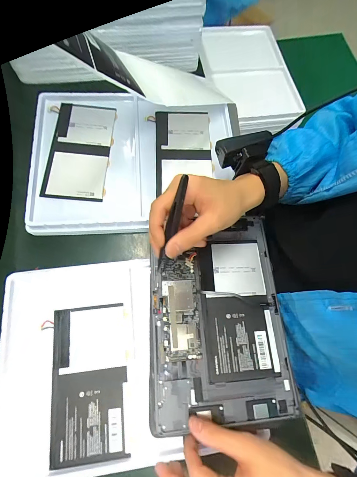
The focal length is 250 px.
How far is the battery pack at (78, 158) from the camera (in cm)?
39.2
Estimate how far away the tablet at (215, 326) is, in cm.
31.9
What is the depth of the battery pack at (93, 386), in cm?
31.1
